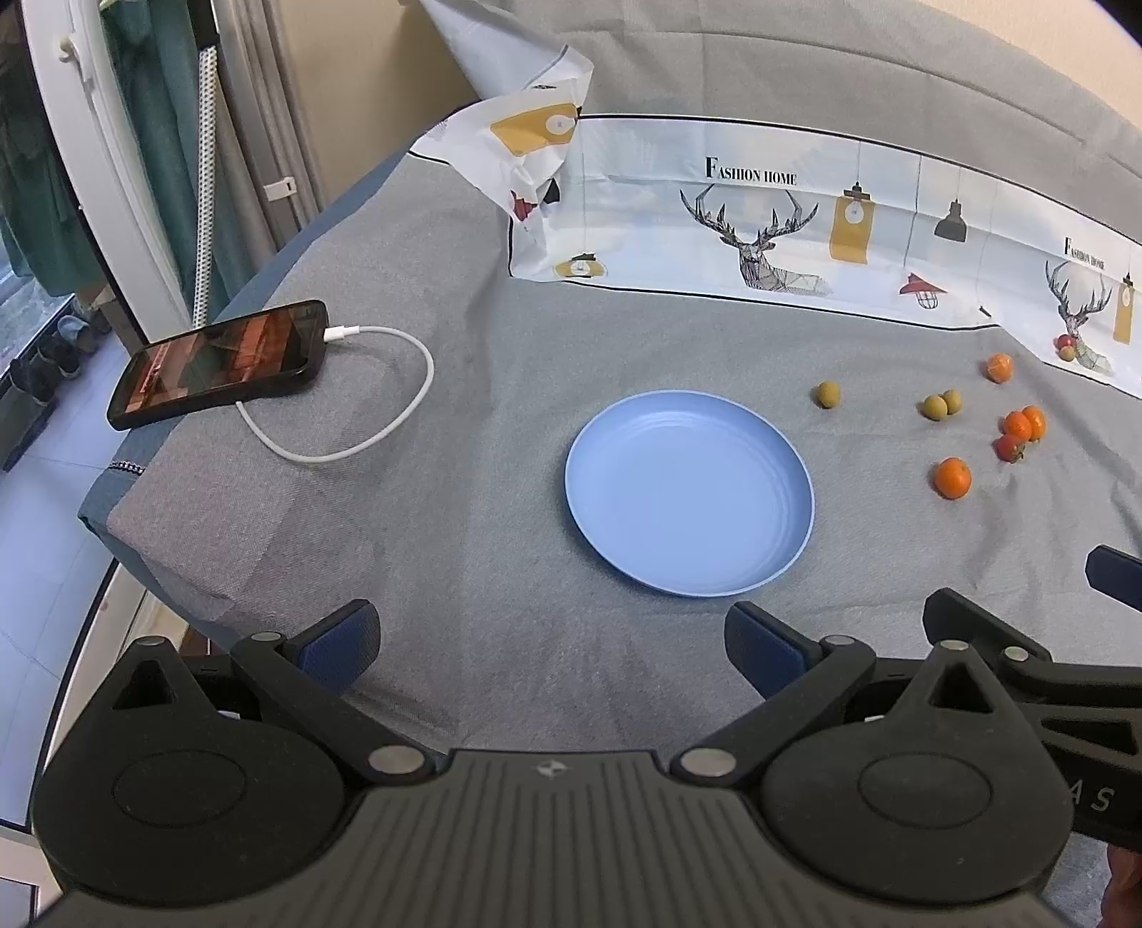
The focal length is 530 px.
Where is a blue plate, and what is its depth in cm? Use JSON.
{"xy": [687, 491], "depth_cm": 41.1}
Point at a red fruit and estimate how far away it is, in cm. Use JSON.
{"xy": [1008, 449], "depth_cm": 40.7}
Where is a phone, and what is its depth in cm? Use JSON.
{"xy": [271, 352], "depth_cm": 27.9}
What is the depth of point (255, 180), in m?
0.651
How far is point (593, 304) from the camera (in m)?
0.571
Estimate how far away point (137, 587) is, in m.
0.791
